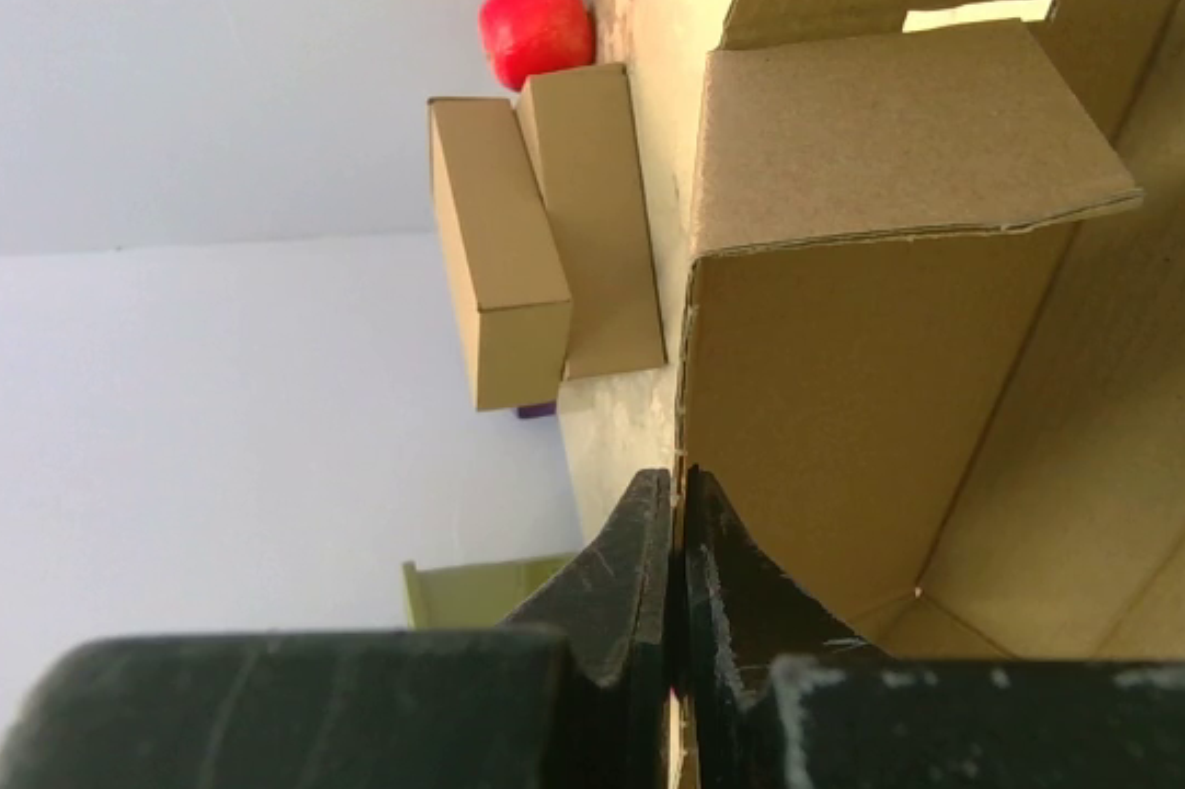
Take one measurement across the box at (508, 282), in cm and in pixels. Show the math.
True span ≈ 19.8 cm
Edges: (472, 98), (532, 401)
Span in the image = sqrt((532 - 472)^2 + (401 - 98)^2) = 309 px
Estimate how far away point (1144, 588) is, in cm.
20.6
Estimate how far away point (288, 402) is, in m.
0.831
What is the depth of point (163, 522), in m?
0.764
